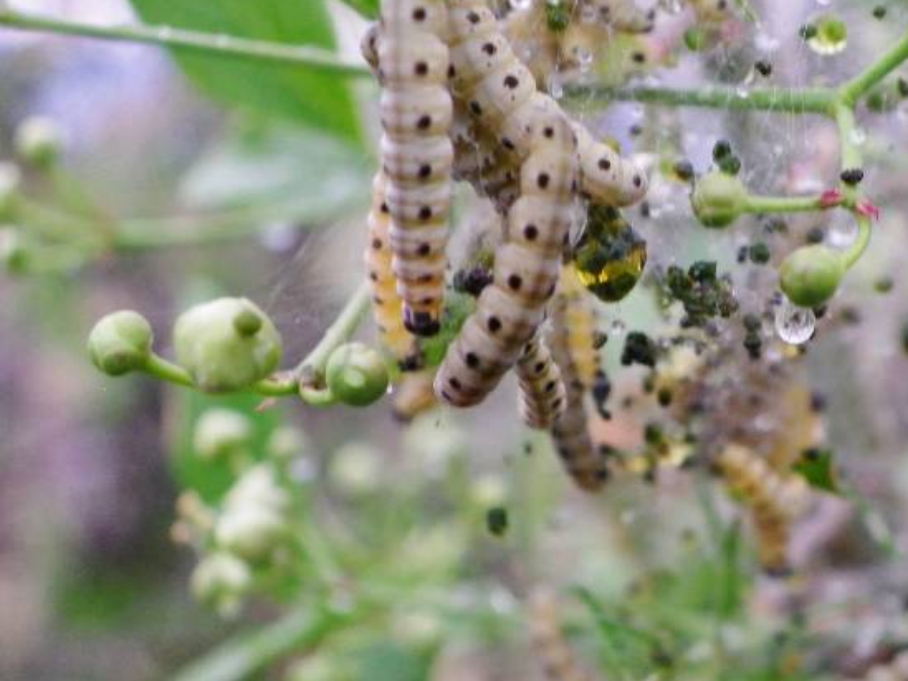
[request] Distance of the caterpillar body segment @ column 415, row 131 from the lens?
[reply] About 3 inches
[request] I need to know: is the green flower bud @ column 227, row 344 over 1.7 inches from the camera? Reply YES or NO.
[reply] YES
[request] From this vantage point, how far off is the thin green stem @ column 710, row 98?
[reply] About 4 inches
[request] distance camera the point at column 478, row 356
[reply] About 3 inches
